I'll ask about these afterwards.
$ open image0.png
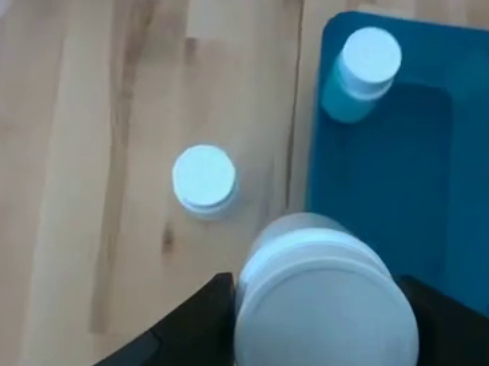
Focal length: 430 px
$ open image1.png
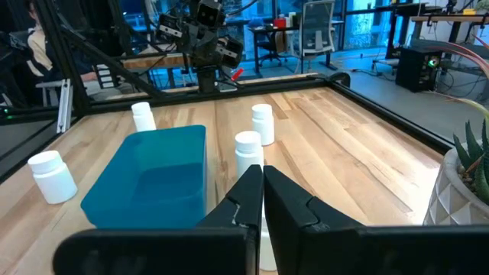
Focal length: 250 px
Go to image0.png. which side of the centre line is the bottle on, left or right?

Right

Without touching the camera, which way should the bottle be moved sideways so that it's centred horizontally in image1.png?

Right

